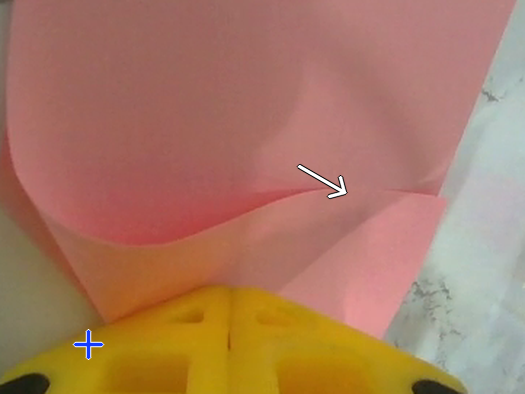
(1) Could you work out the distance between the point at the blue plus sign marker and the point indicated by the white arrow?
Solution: 52 mm
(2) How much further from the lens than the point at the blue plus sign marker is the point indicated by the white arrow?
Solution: 32 mm
